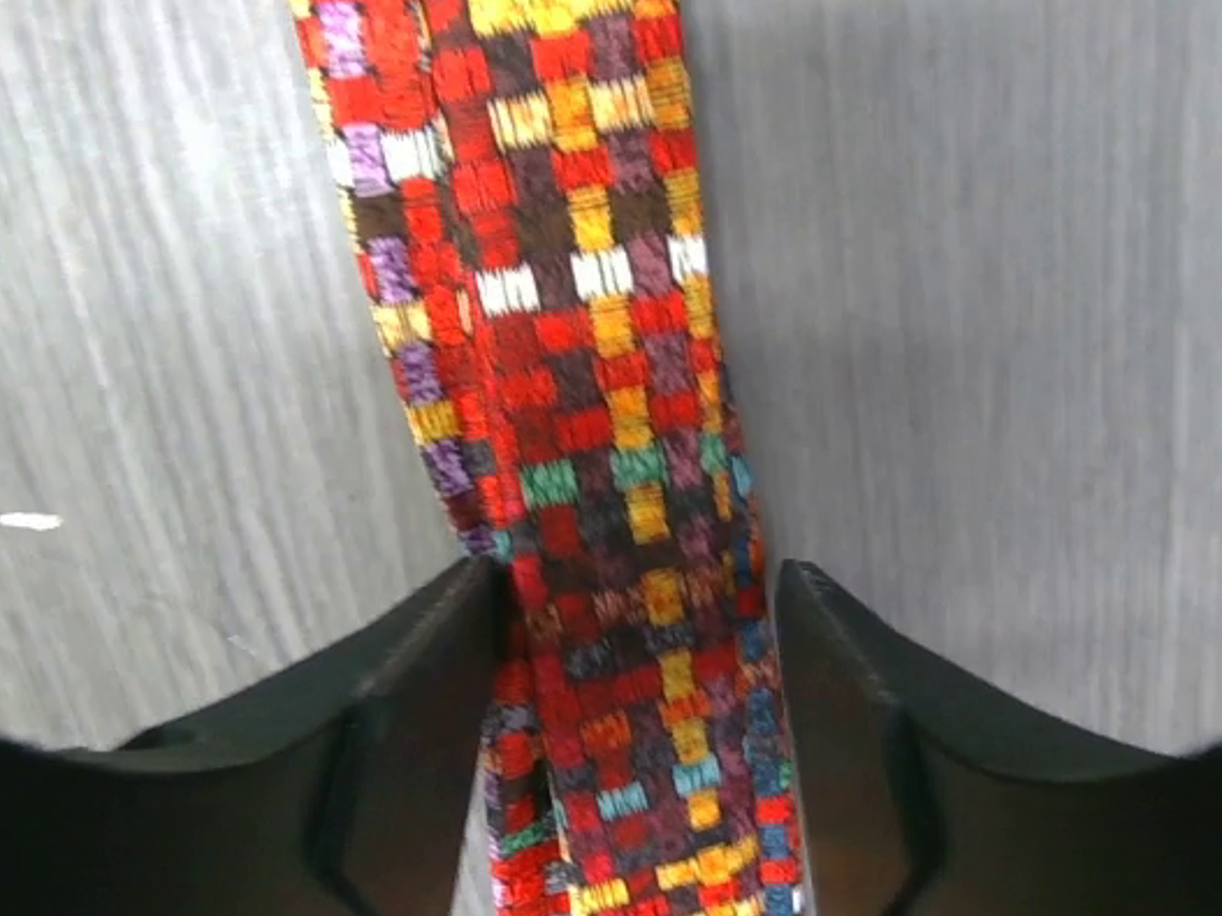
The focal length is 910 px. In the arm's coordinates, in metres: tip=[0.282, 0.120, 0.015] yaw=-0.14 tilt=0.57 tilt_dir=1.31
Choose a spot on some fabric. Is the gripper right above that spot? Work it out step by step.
Fabric: at (497, 70)
Spot straight below the gripper: (631, 584)
Offset right in the picture ≈ -0.018 m
Offset up in the picture ≈ 0.077 m
Picture right, in the arm's axes = (cos(yaw), sin(yaw)) = (cos(-0.14), sin(-0.14)) = (0.990, -0.140)
Picture up, in the arm's axes = (-sin(yaw), cos(yaw)) = (0.140, 0.990)
Move = offset right * picture right + offset up * picture up = -0.018 * (0.990, -0.140) + 0.077 * (0.140, 0.990) = (-0.007, 0.079) m
Target = tip + move = (0.282, 0.120) + (-0.007, 0.079) = (0.275, 0.199) m
Distance to move = sqrt((-0.007)^2 + 0.079^2) = 0.079 m
Lined up (within 0.02 m)? 0.079 >= 0.02, so no
